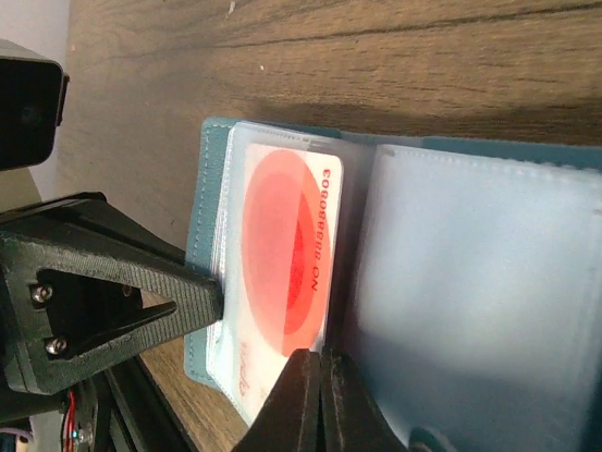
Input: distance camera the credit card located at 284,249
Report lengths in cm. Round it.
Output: 11
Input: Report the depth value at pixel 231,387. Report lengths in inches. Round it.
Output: 6
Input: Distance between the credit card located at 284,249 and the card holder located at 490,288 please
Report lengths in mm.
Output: 56
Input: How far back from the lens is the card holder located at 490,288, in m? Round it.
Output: 0.07
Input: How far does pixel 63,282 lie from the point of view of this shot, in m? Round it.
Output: 0.16
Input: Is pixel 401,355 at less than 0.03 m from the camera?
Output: no
